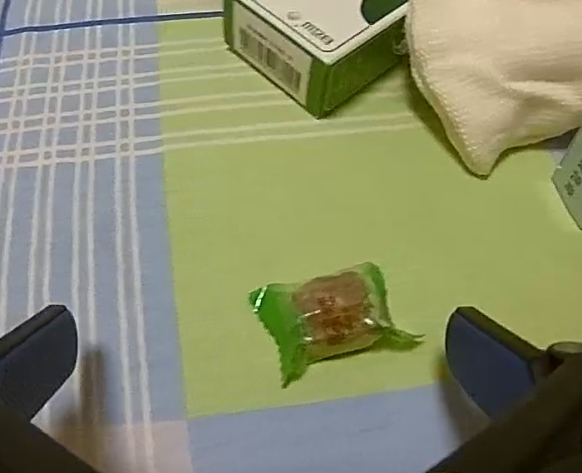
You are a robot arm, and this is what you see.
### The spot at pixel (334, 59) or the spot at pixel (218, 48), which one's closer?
the spot at pixel (334, 59)

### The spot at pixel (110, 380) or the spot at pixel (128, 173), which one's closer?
the spot at pixel (110, 380)

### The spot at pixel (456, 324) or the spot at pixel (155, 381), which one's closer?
the spot at pixel (456, 324)

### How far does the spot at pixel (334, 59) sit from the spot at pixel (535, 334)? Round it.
11 centimetres

